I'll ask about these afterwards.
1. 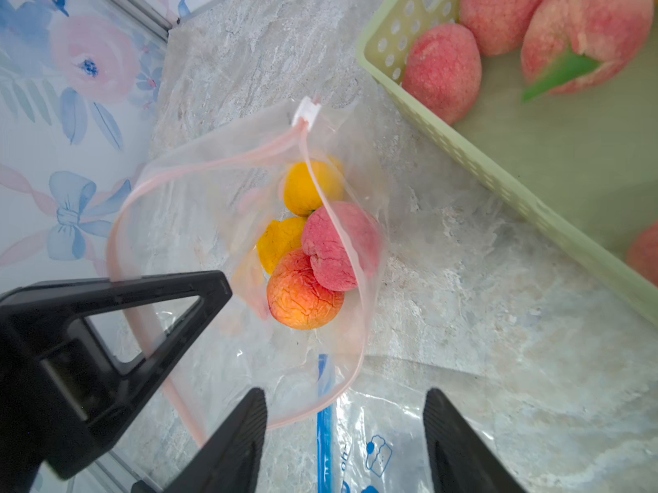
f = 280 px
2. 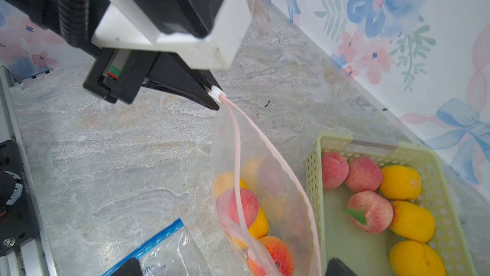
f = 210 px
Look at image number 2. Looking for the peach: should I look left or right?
right
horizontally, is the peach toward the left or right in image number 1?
right
